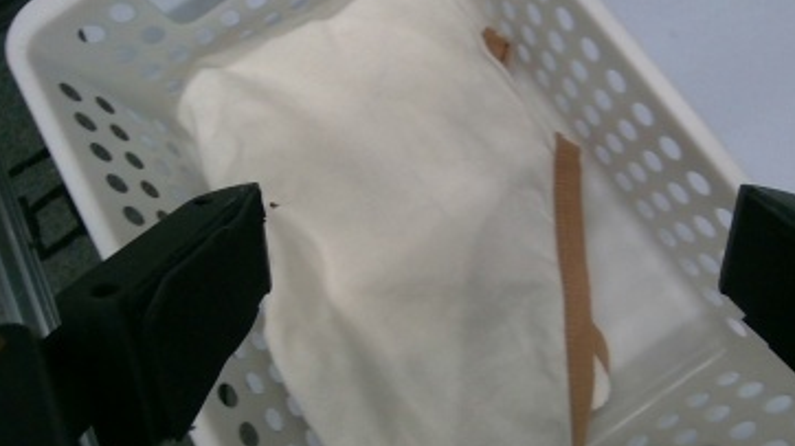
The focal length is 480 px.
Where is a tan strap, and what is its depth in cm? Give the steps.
Position in the image: (572, 269)
Endpoints: (571, 143), (591, 412)
Size in the image = √((591 − 571)² + (412 − 143)²) = 270 px
Actual size ≈ 10.4 cm
Depth = focal length × actual size ÷ size in the image = 480 × 10.4 ÷ 270 = 18.5 cm
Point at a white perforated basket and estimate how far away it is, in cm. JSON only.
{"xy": [640, 137], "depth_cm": 16.6}
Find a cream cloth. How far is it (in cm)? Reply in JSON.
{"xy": [389, 249], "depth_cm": 19.5}
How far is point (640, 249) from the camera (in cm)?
20.6
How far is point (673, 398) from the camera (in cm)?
19.2
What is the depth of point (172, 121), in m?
0.228
